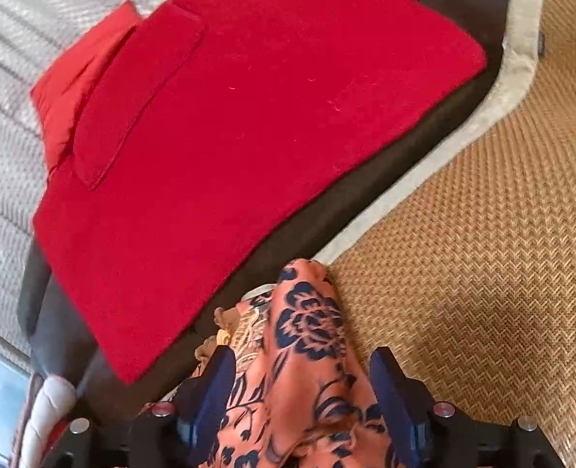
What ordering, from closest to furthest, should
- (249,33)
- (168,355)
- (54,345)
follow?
(249,33)
(168,355)
(54,345)

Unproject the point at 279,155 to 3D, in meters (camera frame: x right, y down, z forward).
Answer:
(-0.012, -0.106, 0.394)

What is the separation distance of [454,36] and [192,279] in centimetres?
54.8

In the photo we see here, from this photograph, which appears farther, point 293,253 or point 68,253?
point 68,253

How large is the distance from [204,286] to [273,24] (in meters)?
0.423

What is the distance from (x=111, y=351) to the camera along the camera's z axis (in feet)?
1.810

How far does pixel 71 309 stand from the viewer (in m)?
0.603

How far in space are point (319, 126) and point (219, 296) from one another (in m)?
0.287

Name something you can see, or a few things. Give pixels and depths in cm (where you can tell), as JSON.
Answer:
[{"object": "woven mat", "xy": [536, 245]}, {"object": "red cloth", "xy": [246, 124], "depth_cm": 40.1}]

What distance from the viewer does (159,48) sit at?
0.421 metres

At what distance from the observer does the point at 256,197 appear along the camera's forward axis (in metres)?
0.411

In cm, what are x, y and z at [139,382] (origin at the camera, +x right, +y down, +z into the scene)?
(-33.4, 31.8, 54.2)

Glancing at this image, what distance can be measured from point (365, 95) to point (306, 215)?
0.181 m

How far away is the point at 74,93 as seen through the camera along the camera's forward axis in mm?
523

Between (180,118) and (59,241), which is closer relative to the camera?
(180,118)

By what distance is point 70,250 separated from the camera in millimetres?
558

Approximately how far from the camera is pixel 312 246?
397 millimetres

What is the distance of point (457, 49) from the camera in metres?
0.310
